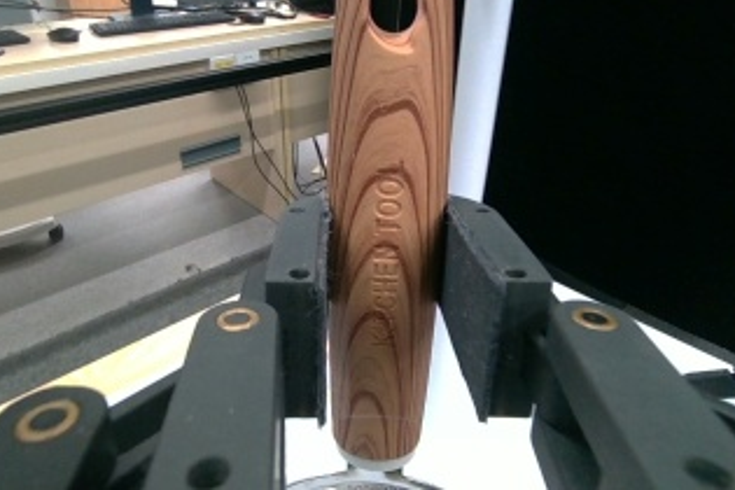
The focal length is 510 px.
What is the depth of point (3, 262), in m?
1.724
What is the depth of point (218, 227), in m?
1.920
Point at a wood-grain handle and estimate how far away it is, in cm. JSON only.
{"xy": [388, 208], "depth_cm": 9.9}
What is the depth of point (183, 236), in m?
1.867
